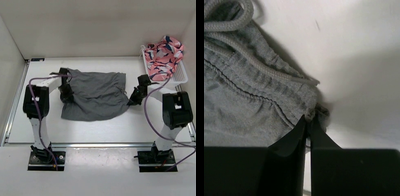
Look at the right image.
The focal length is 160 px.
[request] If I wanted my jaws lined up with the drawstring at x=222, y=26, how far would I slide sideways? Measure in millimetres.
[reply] 59 millimetres left.
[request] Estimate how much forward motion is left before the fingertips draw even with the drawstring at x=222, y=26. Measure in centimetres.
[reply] 2.6 centimetres.
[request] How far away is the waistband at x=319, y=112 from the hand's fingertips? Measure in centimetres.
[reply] 1.5 centimetres.
